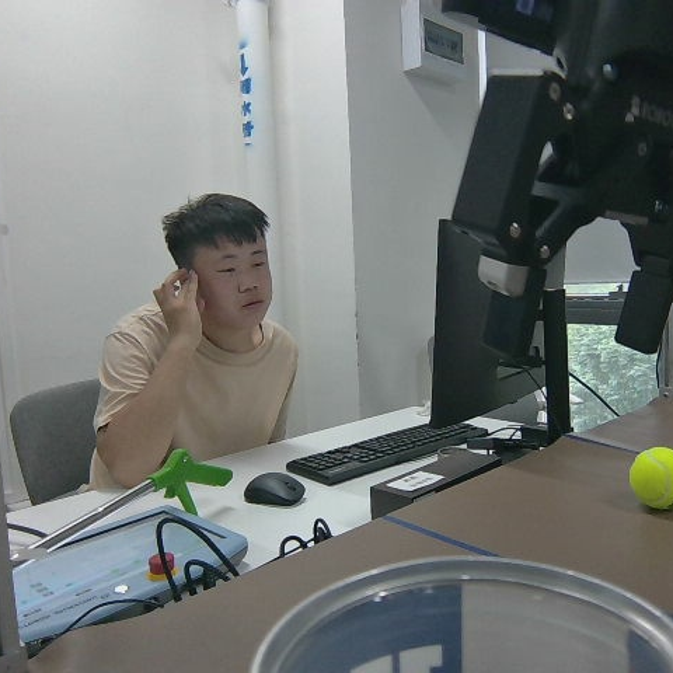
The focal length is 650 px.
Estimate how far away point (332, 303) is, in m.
2.408
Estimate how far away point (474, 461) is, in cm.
104.5
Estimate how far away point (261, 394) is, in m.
1.445
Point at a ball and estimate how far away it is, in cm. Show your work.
Pixel: (661, 476)
Opposite edges: (661, 447), (661, 508)
Apparent size = 508 - 447 = 61 px
Real size ≈ 6.6 cm
Depth = focal length * real size / apparent size = 650 * 6.6 / 61 = 70.3 cm
